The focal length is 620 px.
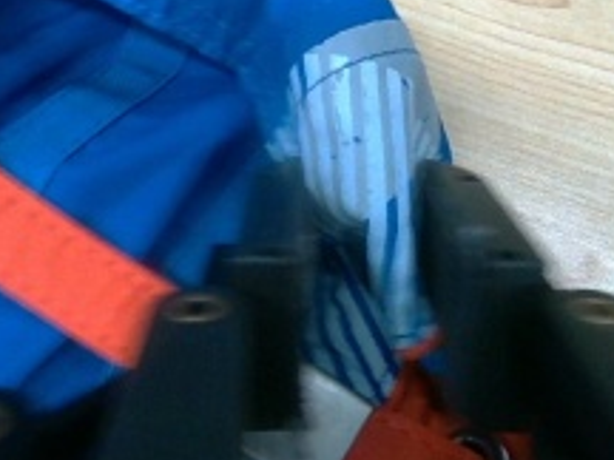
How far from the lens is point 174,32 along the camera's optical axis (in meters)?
0.110

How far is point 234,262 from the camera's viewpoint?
0.244 feet

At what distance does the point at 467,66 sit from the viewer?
0.130 m

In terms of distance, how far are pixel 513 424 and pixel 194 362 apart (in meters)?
0.039

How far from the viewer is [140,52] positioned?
11.2 cm

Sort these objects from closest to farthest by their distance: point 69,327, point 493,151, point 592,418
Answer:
point 592,418
point 69,327
point 493,151

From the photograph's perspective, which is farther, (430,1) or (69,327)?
(430,1)

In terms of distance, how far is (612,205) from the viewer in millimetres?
122

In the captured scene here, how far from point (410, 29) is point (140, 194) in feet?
0.230

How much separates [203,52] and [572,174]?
0.076 metres

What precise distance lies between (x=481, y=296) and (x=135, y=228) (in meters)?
0.054

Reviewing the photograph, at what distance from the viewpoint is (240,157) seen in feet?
0.350

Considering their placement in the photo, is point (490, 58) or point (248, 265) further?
point (490, 58)

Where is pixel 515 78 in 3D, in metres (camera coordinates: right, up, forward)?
(0.044, 0.032, 0.130)

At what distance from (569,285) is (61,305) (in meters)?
0.088

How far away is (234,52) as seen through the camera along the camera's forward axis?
11.0cm

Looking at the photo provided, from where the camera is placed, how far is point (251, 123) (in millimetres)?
108

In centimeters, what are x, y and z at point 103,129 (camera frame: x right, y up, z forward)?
(-3.4, 1.7, 10.3)

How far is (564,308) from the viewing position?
70 millimetres

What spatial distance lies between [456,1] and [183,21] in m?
0.063

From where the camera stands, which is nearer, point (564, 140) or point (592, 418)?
point (592, 418)

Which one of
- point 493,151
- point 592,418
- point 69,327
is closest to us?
point 592,418

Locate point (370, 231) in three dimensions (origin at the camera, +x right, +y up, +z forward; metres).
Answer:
(0.009, 0.000, 0.091)
